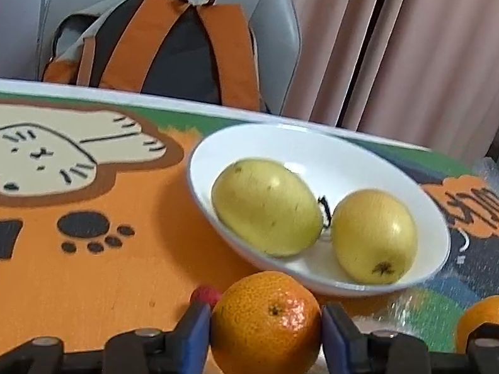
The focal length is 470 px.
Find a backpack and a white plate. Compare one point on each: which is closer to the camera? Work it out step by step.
Backpack: at (179, 47), depth ≈ 72.7 cm
White plate: at (334, 166), depth ≈ 42.7 cm
Compare the depths: 42.7 < 72.7
Closer to the camera: white plate
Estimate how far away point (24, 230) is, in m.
0.287
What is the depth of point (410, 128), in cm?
188.6
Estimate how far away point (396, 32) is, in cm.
162.1
